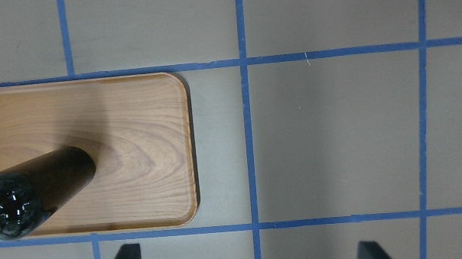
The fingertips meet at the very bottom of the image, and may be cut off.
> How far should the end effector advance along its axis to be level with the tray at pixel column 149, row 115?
34.7 cm
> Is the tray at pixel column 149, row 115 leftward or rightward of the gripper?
Left
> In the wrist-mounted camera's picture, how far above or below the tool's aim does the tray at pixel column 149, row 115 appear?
3.3 cm up
